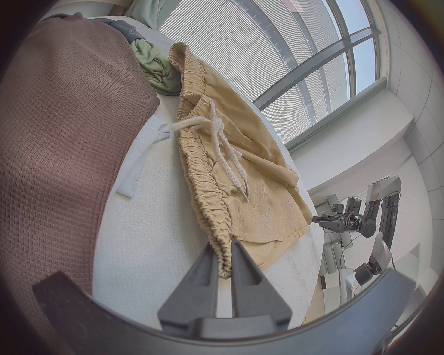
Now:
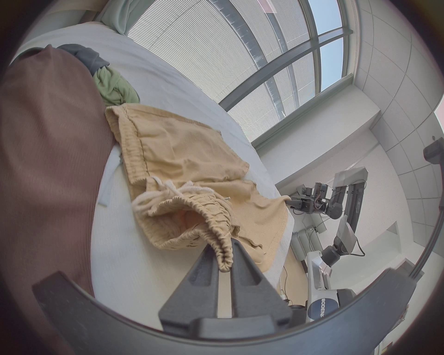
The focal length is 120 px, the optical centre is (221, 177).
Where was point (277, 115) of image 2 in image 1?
[308, 119]
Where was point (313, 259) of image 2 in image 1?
[347, 277]
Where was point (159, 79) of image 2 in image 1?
hidden
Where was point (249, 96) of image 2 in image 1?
[280, 98]
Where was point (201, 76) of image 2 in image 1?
[232, 77]
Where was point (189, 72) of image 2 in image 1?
[221, 72]
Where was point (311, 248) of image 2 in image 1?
[336, 267]
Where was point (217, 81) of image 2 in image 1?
[248, 82]
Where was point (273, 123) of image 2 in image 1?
[304, 127]
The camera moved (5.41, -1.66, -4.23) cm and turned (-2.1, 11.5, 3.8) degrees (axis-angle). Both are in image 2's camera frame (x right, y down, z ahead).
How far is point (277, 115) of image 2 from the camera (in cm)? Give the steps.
In image 1: (308, 119)
Lens distortion: too large to triangulate
Depth by eye ~ 184.1 cm
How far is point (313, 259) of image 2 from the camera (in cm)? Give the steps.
In image 1: (347, 277)
Lens distortion: too large to triangulate
Depth by eye ~ 36.6 cm
